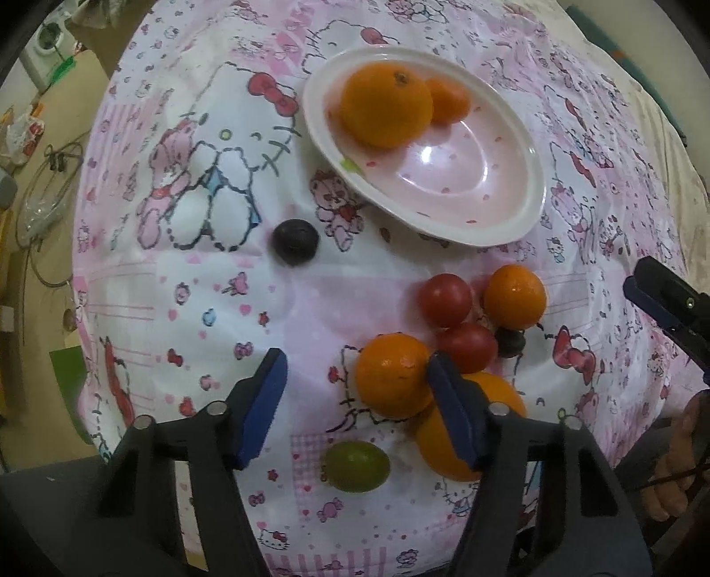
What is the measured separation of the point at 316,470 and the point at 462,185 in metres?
0.21

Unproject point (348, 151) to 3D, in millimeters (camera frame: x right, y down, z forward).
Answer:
(-5, -84, 159)

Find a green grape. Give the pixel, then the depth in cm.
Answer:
[357, 466], 10.6 cm

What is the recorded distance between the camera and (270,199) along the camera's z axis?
0.14 m

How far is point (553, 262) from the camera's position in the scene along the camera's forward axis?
182 mm

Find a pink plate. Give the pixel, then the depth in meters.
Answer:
(502,222), 0.167 meters

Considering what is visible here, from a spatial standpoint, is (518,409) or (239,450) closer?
(239,450)

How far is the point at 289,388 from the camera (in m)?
0.12

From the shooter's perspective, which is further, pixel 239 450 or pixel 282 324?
pixel 282 324

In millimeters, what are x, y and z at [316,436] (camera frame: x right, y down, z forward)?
(-20, 77, 122)

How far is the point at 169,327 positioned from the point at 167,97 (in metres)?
0.17

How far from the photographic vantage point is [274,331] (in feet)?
0.42

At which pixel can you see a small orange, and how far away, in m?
(451, 100), 0.168 m

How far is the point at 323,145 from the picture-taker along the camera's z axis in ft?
0.45

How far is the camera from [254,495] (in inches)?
4.04

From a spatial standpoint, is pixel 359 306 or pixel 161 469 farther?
pixel 359 306

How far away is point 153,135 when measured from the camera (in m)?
0.13

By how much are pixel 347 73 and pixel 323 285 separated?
0.17 metres

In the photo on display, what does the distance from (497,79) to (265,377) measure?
367 millimetres

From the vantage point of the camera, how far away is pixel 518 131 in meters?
0.19
